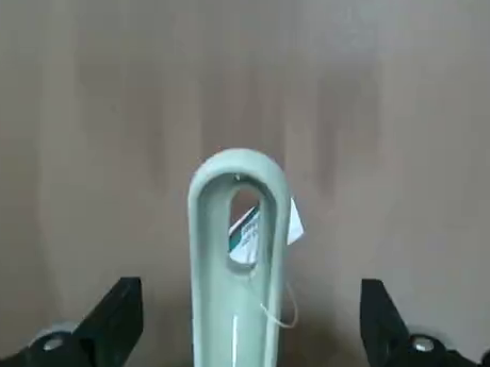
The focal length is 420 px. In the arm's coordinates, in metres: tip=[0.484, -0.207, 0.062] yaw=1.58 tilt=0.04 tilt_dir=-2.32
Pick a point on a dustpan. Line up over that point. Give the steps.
Dustpan: at (234, 299)
Where the gripper would land: (253, 288)
Offset right in the image ≈ -0.007 m
Offset up in the image ≈ -0.003 m
Image right, in the arm's axes = (cos(yaw), sin(yaw)) = (cos(1.58), sin(1.58)) = (-0.009, 1.000)
Image up, in the arm's axes = (-sin(yaw), cos(yaw)) = (-1.000, -0.009)
Move = offset right × image right + offset up × image up = -0.007 × (-0.009, 1.000) + (-0.003) × (-1.000, -0.009) = (0.003, -0.007) m
New position = tip + move = (0.484, -0.207) + (0.003, -0.007) = (0.487, -0.214) m
Distance to move = √(0.003² + (-0.007)²) = 0.008 m
Already lined up (within 0.02 m)? 0.008 < 0.02, so yes
